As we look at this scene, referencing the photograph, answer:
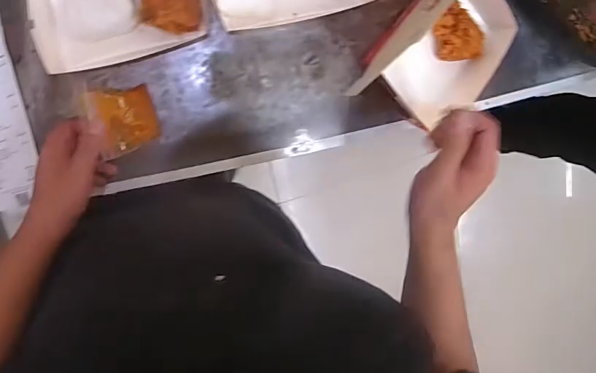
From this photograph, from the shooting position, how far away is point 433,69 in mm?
545

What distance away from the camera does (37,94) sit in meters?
0.466

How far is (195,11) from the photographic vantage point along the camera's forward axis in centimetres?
45.3

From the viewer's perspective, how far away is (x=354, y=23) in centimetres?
51.5

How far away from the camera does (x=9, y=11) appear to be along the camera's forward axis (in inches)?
16.96

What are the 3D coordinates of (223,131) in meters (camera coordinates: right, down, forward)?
(-0.088, -0.064, 0.522)

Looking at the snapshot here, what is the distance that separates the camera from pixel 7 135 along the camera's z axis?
466mm

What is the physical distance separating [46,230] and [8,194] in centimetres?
16.1

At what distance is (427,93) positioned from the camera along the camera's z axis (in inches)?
21.87

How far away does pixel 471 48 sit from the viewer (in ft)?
1.725

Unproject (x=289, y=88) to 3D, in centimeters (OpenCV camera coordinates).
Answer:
(-0.9, -11.4, 52.2)

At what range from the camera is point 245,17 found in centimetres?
45.6

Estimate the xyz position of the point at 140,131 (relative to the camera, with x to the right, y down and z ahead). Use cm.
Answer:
(-17.6, -6.1, 47.9)
